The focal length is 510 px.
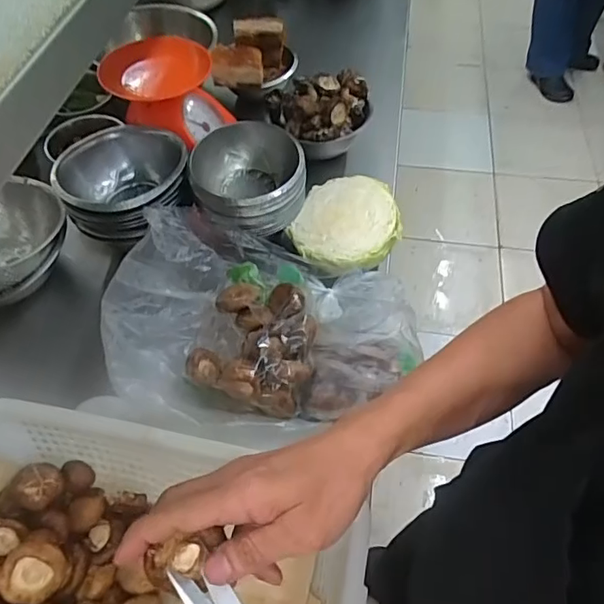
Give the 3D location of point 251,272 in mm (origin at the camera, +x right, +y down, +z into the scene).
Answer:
(-62, -36, 632)

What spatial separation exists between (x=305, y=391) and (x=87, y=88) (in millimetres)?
693

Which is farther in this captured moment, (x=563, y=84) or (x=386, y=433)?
(x=563, y=84)

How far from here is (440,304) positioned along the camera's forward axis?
1664mm

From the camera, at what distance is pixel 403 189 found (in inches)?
75.55

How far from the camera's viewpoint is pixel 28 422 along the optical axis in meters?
0.493

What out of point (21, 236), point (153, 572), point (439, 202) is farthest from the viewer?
point (439, 202)

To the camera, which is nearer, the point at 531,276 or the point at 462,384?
the point at 462,384

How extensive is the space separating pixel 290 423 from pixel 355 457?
265mm

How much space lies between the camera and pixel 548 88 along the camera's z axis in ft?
7.999

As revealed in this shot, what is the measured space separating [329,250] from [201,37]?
1.822 ft

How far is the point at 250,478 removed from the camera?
0.298 meters

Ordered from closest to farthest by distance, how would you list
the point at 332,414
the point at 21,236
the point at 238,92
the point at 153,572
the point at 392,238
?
1. the point at 153,572
2. the point at 332,414
3. the point at 392,238
4. the point at 21,236
5. the point at 238,92

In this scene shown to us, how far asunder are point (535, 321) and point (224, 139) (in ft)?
1.600

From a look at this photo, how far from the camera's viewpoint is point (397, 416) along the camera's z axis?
0.338 meters

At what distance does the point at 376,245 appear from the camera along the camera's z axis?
652 millimetres

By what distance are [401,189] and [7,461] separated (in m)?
1.647

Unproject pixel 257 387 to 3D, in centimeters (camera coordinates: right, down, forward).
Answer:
(-4.8, 9.2, 54.7)

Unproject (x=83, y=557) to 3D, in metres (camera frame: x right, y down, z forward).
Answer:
(-0.197, 0.230, 0.461)

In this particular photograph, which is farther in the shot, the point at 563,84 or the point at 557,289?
the point at 563,84

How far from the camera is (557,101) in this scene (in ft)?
7.964

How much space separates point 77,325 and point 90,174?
0.733 ft

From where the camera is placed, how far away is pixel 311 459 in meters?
0.308
